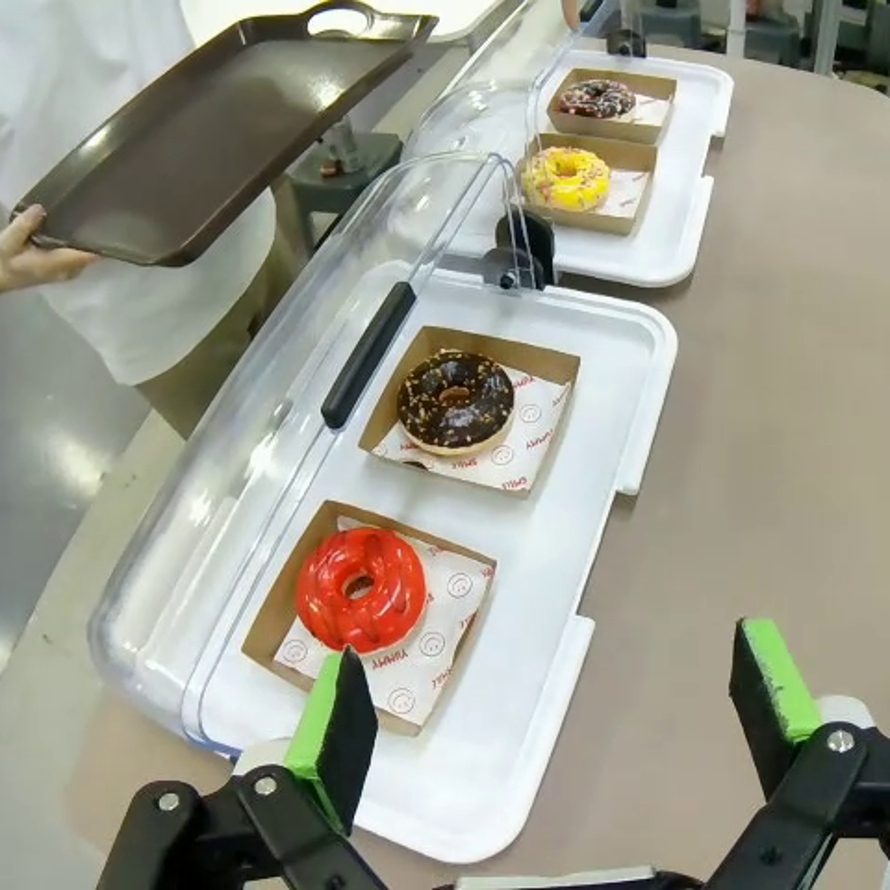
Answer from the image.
### Mirror this picture across its vertical midline: is the dark serving tray at (177, 165) now left or right of centre?
[A] left
[B] right
[B] right

### If a pointer landed on the yellow sprinkled donut at (562, 177) when it was meant for the red glazed donut at (377, 620), which direction would correct it, right or left?
[A] right
[B] left
[B] left

### If the camera were level and pointing due north, would the dark serving tray at (177, 165) be toward the east or west?
[A] west
[B] east
[A] west

### If I drag the yellow sprinkled donut at (562, 177) straight away from the red glazed donut at (377, 620), which way does it move in the image, right or left?
[A] left
[B] right
[B] right

### If the gripper ignored the item closer to the image's top edge, which of the chocolate donut at (457, 399) or the red glazed donut at (377, 620) would it pick?
[A] the red glazed donut
[B] the chocolate donut
[A] the red glazed donut

